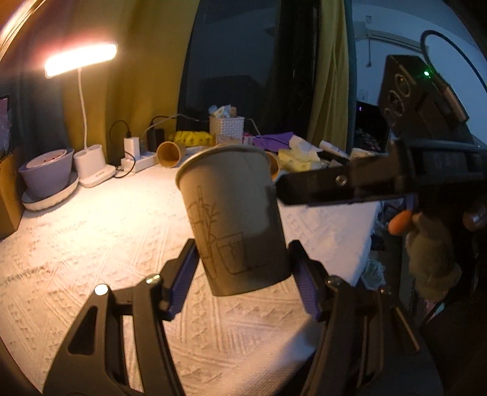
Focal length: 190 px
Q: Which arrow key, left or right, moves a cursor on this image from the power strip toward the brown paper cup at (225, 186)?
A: right
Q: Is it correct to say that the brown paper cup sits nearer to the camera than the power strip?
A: yes
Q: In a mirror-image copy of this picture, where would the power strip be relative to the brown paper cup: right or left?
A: right
